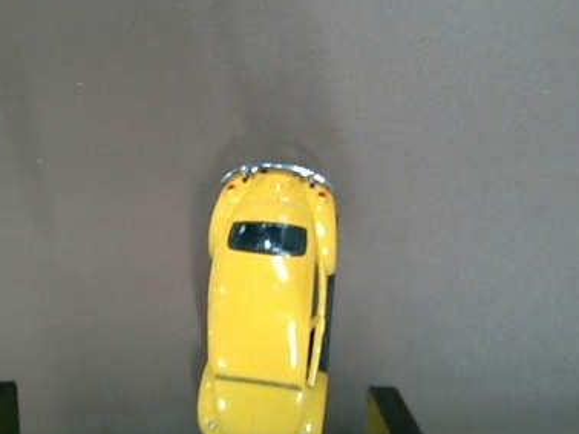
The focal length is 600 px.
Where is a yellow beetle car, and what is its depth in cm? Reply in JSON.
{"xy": [271, 226], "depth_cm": 20.0}
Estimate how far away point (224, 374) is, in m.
0.20
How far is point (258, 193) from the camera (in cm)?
20.6
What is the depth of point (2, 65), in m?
0.24
